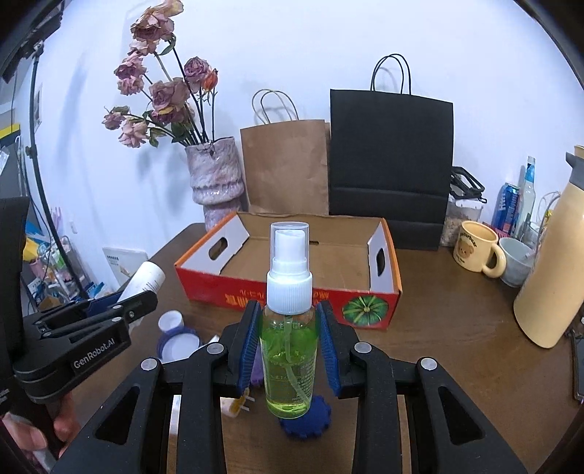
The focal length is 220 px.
gripper aperture needed for the green spray bottle?
1) 8.0 cm
2) 1.4 cm
3) 4.5 cm
4) 2.5 cm
Answer: 4)
So how far away from us is the cardboard box in this picture?
1) 41.2 cm
2) 83.2 cm
3) 167.8 cm
Answer: 1)
Compute the norm of the vector from the green spray bottle at (288, 338) to the cardboard box at (353, 262).
1) 65.5 cm
2) 33.8 cm
Answer: 2)
